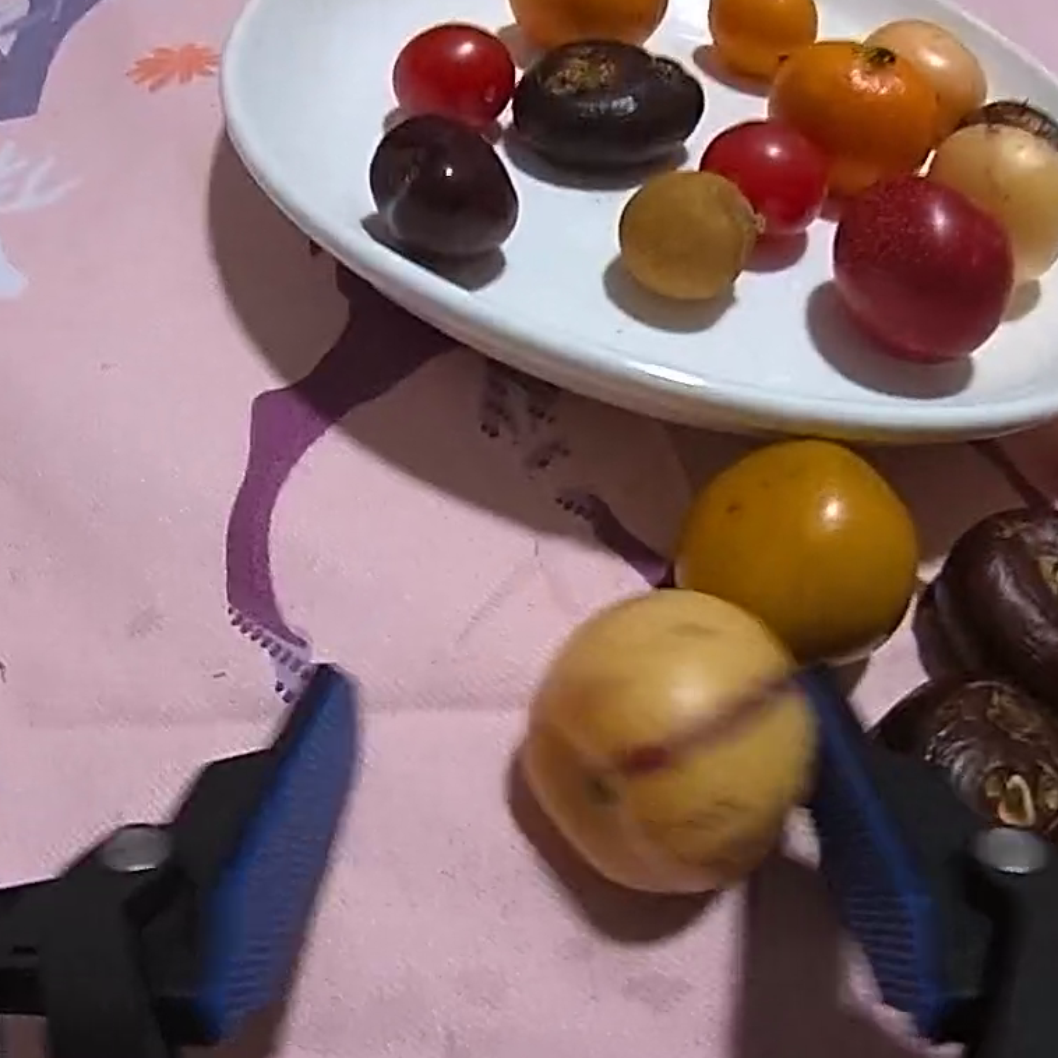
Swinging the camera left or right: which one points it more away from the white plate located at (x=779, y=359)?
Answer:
left
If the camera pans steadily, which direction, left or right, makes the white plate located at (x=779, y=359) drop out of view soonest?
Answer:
left
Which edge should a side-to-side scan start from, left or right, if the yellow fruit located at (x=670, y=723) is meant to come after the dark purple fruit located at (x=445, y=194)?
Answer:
left
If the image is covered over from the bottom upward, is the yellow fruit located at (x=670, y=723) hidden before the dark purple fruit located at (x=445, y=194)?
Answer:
yes
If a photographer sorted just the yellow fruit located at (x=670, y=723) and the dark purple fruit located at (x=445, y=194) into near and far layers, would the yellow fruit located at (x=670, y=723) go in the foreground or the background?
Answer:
the foreground
